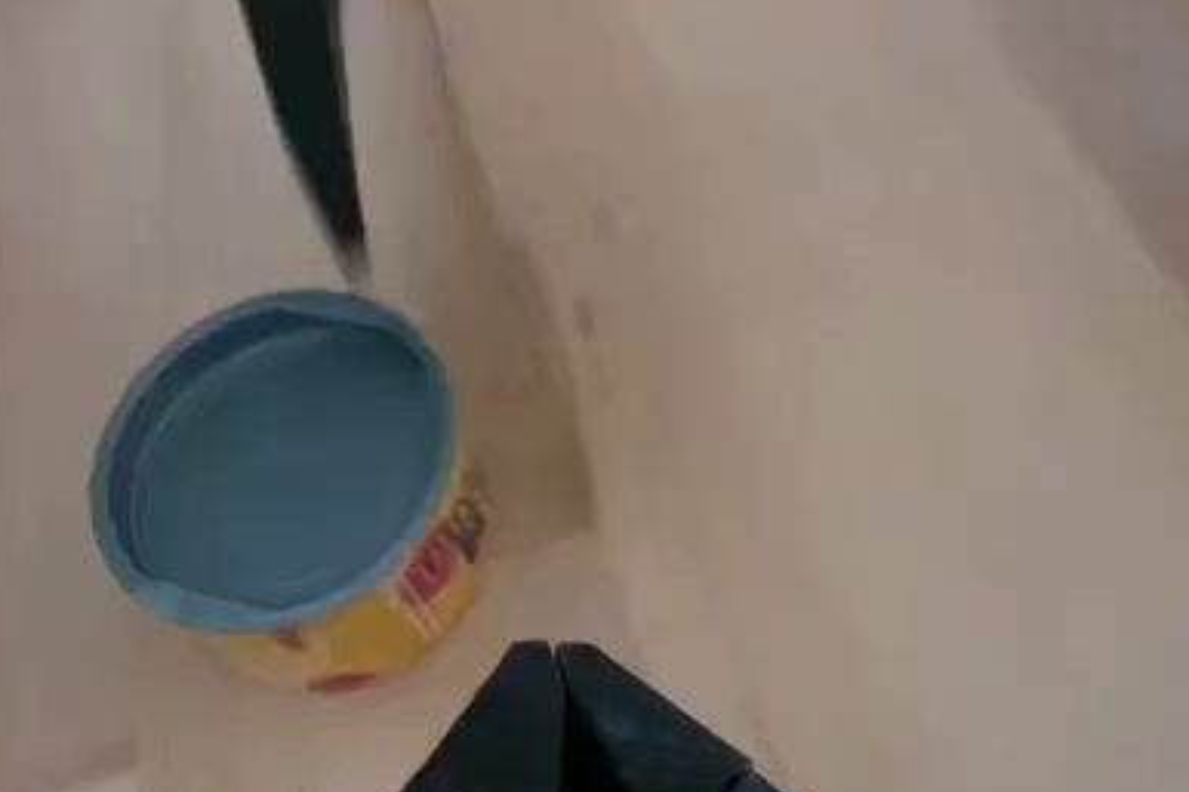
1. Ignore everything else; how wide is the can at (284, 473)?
about 2 inches
